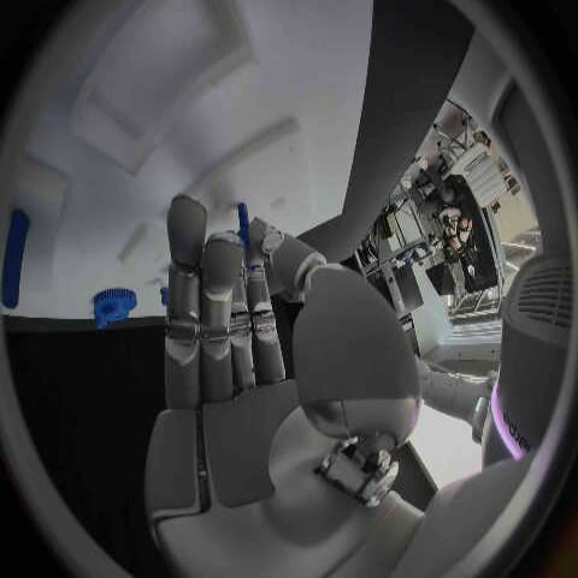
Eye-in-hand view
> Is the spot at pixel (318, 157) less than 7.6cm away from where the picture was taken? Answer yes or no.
No
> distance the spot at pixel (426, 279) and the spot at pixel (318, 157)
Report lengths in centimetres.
400.2cm
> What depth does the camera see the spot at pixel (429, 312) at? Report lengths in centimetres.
266.4cm
